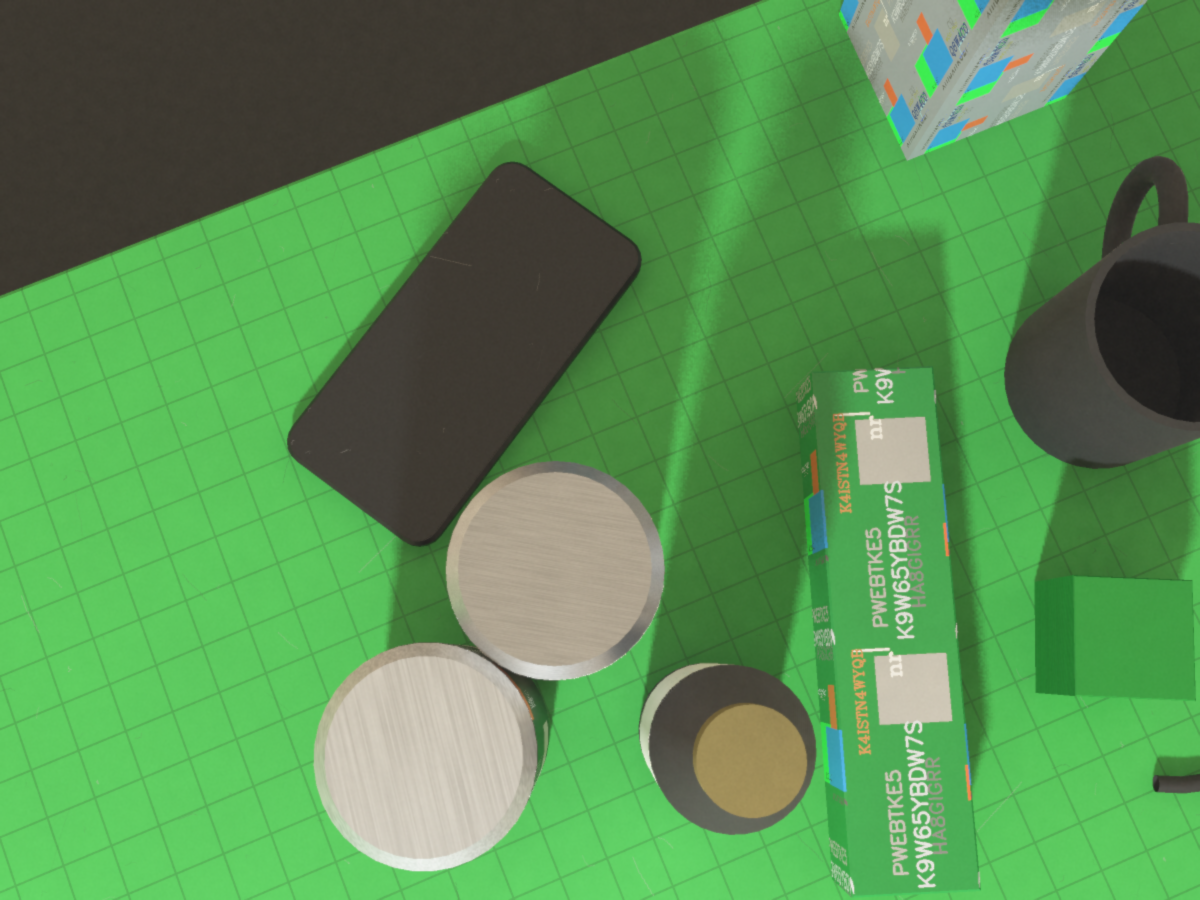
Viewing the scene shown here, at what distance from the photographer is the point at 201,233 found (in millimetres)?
535

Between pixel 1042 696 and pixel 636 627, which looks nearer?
pixel 636 627

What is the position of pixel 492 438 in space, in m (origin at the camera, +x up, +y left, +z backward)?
(0.004, 0.042, -0.514)

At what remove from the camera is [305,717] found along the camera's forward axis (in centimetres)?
50.5

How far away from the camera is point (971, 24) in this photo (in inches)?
17.28

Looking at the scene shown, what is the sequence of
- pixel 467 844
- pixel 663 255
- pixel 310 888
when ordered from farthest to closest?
pixel 663 255 > pixel 310 888 > pixel 467 844

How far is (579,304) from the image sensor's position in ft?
1.72

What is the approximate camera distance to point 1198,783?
497 mm

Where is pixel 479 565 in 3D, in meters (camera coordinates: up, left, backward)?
(-0.035, 0.036, -0.393)

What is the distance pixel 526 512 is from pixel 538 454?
0.418ft

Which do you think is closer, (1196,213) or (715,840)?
(715,840)

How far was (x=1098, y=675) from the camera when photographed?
1.532 ft

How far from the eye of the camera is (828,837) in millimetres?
499

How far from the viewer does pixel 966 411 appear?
0.53 m

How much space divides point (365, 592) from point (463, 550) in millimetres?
132

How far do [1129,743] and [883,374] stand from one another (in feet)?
0.57

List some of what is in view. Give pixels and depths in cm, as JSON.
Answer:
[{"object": "can", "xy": [555, 570], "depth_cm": 39.3}, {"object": "mug", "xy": [1129, 334], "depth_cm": 52.7}]

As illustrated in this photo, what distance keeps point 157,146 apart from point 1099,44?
1257 mm
